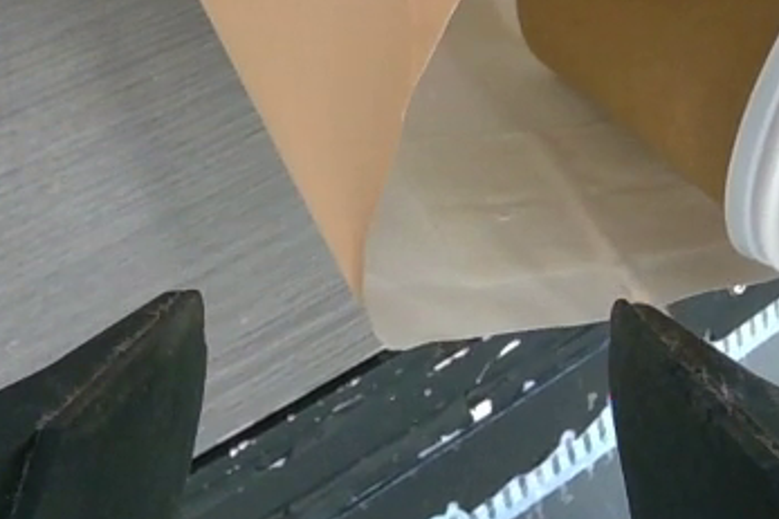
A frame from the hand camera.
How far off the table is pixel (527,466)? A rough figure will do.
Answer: 0 millimeters
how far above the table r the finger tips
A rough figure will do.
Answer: 240 millimeters
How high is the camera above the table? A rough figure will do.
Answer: 361 millimeters
